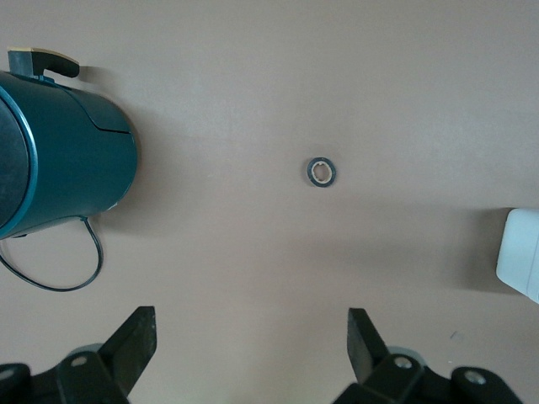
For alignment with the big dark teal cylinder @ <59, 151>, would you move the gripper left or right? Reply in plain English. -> To line up with the big dark teal cylinder @ <59, 151>, the gripper must shift left.
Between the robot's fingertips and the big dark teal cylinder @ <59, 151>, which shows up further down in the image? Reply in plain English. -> In the image, the robot's fingertips appear further down.
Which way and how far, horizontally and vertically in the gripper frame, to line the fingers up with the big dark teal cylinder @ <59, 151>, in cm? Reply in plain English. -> Aligning the claw with the big dark teal cylinder @ <59, 151> in the gripper's own frame takes 25.7 centimetres left and 10.8 centimetres up.
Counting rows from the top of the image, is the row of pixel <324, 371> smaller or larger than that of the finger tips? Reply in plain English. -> The row number is larger for pixel <324, 371>.
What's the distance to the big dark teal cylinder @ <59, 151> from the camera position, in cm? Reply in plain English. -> Seen from the camera, the big dark teal cylinder @ <59, 151> lies at a depth of 40.5 centimetres.
